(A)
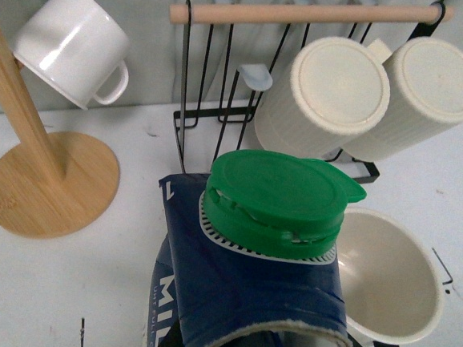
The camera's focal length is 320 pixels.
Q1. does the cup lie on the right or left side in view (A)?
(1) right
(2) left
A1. 2

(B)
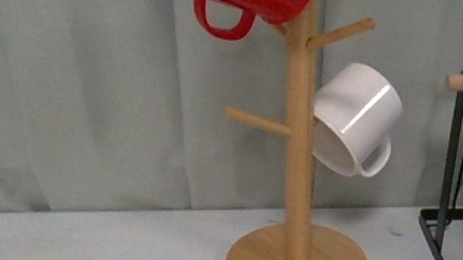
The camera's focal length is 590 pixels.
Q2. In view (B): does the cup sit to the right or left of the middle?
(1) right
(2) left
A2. 1

